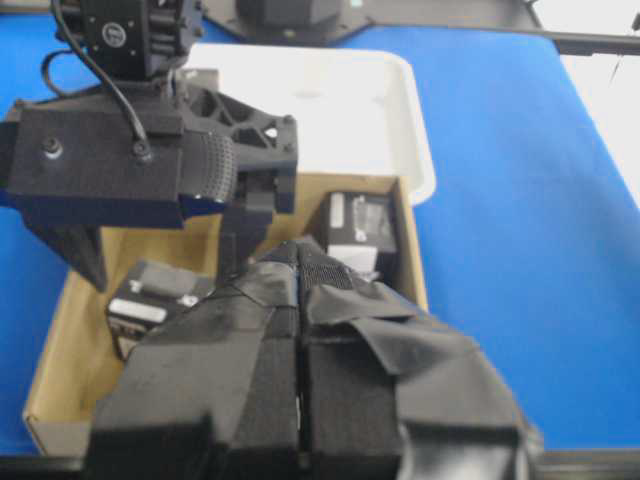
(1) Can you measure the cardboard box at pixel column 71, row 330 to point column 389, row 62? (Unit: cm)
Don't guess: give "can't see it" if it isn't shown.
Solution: 39.2
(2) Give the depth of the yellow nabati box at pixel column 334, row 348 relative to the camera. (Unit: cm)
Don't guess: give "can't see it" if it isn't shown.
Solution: can't see it
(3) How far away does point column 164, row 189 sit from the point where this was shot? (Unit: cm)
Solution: 24.6
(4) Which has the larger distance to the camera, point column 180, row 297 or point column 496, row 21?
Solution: point column 496, row 21
